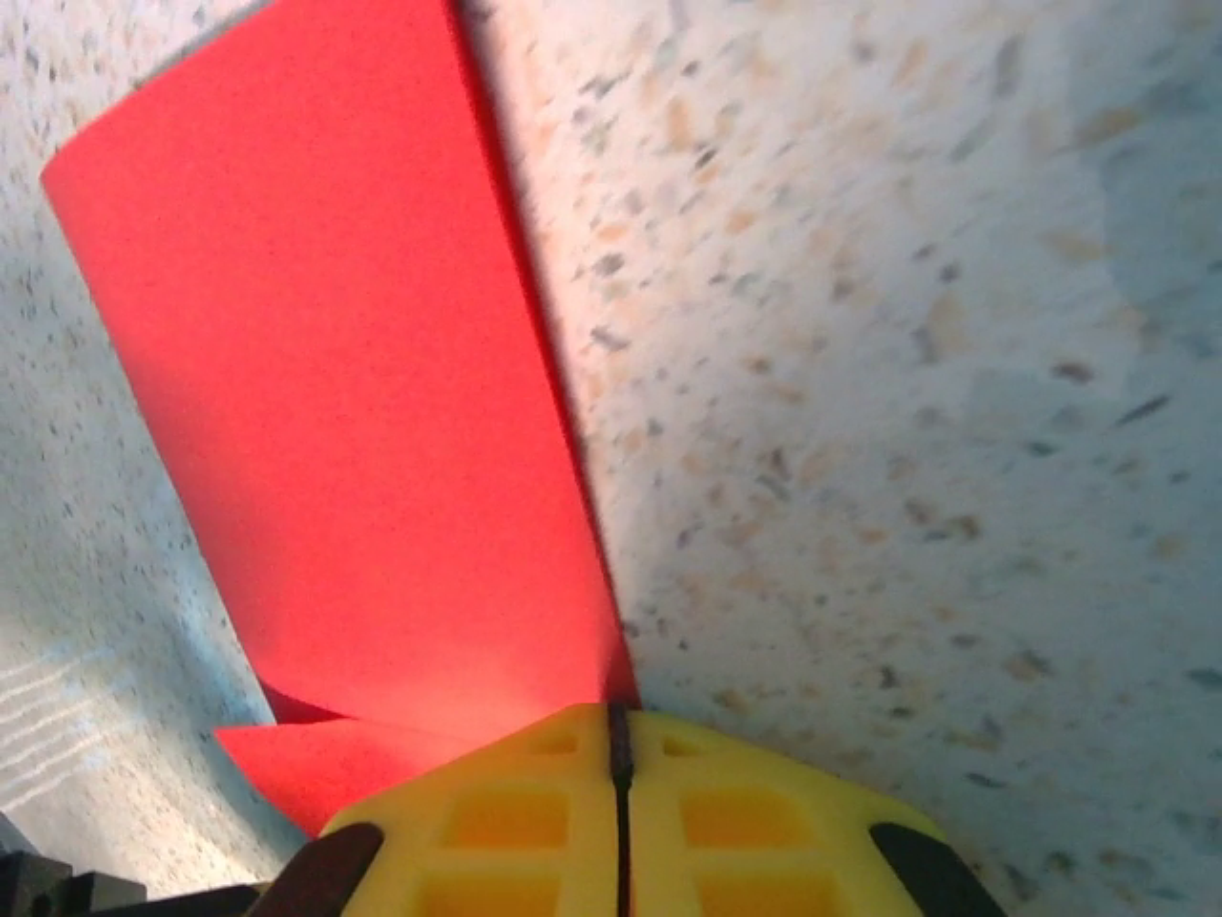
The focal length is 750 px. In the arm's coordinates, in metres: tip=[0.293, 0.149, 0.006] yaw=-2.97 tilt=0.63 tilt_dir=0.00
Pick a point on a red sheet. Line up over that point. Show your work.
Red sheet: pixel (287, 218)
Going straight down, the gripper lands at: (630, 738)
Gap right in the picture: about -0.053 m
Gap up in the picture: about 0.061 m
Picture right, in the arm's axes = (cos(yaw), sin(yaw)) = (cos(-2.97), sin(-2.97)) = (-0.985, -0.171)
Picture up, in the arm's axes = (-sin(yaw), cos(yaw)) = (0.171, -0.985)
Move = gap right * picture right + gap up * picture up = -0.053 * (-0.985, -0.171) + 0.061 * (0.171, -0.985) = (0.063, -0.051) m
Target = tip + move = (0.293, 0.149) + (0.063, -0.051) = (0.356, 0.098) m
Distance to move = sqrt(0.063^2 + (-0.051)^2) = 0.081 m
Lined up to begin with (within 0.02 m)? 0.081 >= 0.02, so no
